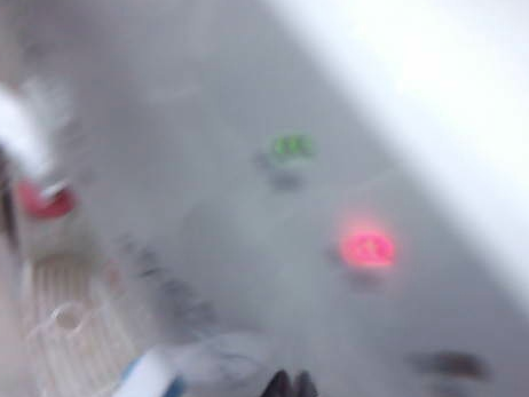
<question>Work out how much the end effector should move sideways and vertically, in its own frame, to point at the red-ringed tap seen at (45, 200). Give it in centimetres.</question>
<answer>Move 12.6cm left and 5.4cm down.</answer>
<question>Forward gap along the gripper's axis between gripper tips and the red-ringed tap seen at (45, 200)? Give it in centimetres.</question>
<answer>13.0cm or so.</answer>
